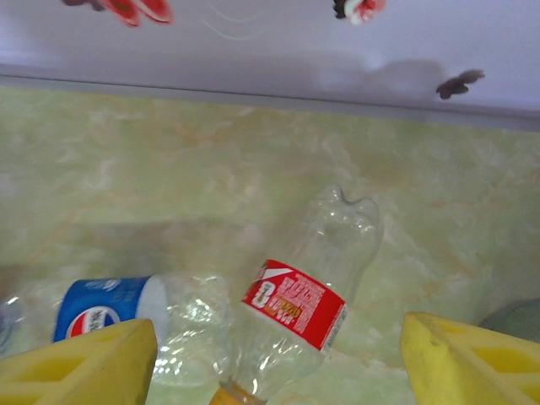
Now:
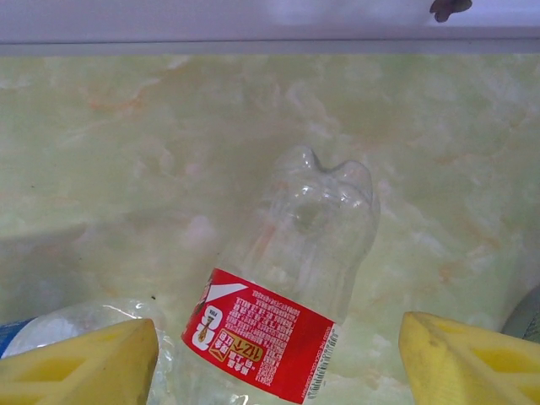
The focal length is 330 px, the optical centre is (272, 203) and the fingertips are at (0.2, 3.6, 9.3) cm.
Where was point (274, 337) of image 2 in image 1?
[307, 303]
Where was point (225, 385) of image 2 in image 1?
[274, 329]
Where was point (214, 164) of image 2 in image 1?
[265, 189]
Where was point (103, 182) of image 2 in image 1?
[186, 192]
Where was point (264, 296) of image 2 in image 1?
[303, 278]
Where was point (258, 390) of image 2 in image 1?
[295, 334]
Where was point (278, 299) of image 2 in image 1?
[311, 280]
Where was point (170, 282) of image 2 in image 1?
[227, 269]
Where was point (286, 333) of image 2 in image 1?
[315, 302]
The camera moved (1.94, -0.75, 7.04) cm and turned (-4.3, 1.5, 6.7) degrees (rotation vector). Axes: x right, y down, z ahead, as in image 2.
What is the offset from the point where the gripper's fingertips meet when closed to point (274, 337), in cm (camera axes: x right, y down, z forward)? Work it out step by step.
Same point in image 1: (307, 303)
Lens distortion: small
Corrected for the turn = (307, 303) rotated by (4.3, -1.5, -6.7) degrees = (307, 272)
Shift in y = 272 - 337 = -65 px
Pixels from centre = 272 - 203 = 69 px
Depth = (focal length * move down - pixels from centre * move ahead) / shift = (330 * (-0.75) - 69 * 7.04) / (-65) = (-247.5 - 485.76) / (-65) = -733.26 / (-65) = 11.3 cm
Right of the camera = (x - centre x) * depth / focal length = (274 - 272) * 11.3 / 330 = 0.1 cm
Down from the camera = (y - centre y) * depth / focal length = (337 - 203) * 11.3 / 330 = 4.6 cm
Offset = (right, down, depth) - fingertips = (0.1, 4.6, 11.3) - (0.2, 3.6, 9.3) = (-0.1, 1.0, 2.0) cm
If I closed now, would that point be between the fingertips? maybe
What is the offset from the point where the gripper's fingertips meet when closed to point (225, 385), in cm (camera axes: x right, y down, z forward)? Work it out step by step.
Same point in image 1: (274, 329)
Lens distortion: small
Corrected for the turn = (274, 329) rotated by (4.3, -1.5, -6.7) degrees = (278, 301)
Shift in y = 301 - 385 = -84 px
Pixels from centre = 301 - 203 = 98 px
Depth = (focal length * move down - pixels from centre * move ahead) / shift = (330 * (-0.75) - 98 * 7.04) / (-84) = (-247.5 - 689.92) / (-84) = -937.42 / (-84) = 11.2 cm
Right of the camera = (x - centre x) * depth / focal length = (225 - 272) * 11.2 / 330 = -1.6 cm
Down from the camera = (y - centre y) * depth / focal length = (385 - 203) * 11.2 / 330 = 6.2 cm
Offset = (right, down, depth) - fingertips = (-1.6, 6.2, 11.2) - (0.2, 3.6, 9.3) = (-1.8, 2.6, 1.9) cm
If I closed now, would that point be between the fingertips? no
